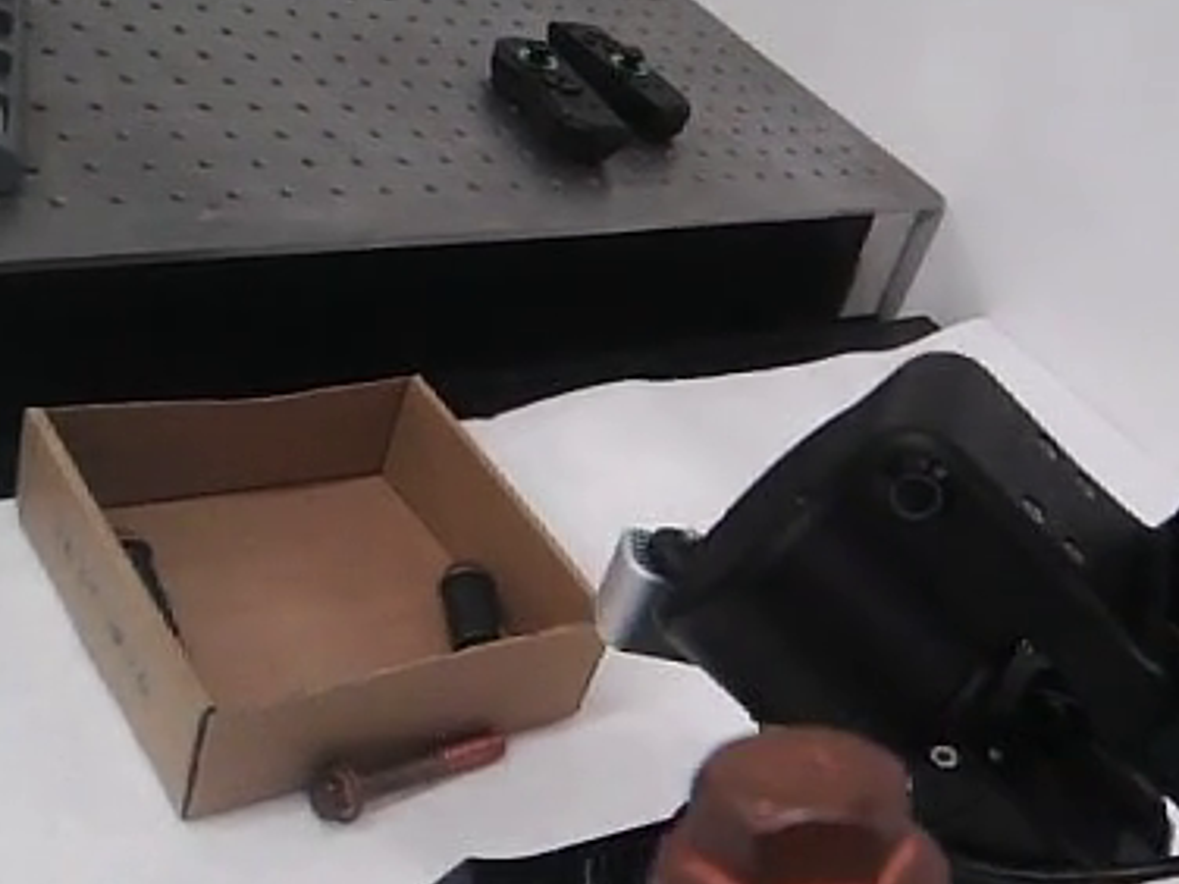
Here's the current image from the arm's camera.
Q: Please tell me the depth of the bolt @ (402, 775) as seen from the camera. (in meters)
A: Its depth is about 0.517 meters.
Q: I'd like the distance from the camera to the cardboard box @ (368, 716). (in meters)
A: Around 0.499 meters.
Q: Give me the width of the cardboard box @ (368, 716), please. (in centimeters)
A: Something like 16.5 centimeters.
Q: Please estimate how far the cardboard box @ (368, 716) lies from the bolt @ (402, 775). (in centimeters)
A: 2.9 centimeters
